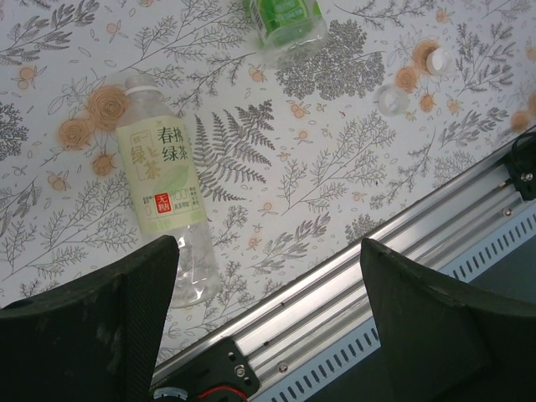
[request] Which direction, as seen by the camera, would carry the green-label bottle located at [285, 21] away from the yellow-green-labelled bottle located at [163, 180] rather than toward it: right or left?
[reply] right
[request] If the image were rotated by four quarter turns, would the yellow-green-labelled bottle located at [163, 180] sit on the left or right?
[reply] left
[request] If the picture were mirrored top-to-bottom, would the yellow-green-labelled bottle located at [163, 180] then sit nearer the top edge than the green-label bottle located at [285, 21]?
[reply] yes
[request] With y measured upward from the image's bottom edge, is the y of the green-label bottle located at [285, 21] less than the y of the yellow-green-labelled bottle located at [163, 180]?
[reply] no
